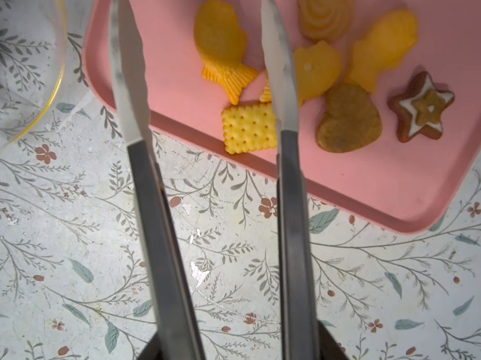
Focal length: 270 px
the brown heart cookie at (350, 127) aperture needed: 4.5cm
the brown heart cookie at (350, 127) observed depth: 20.2cm
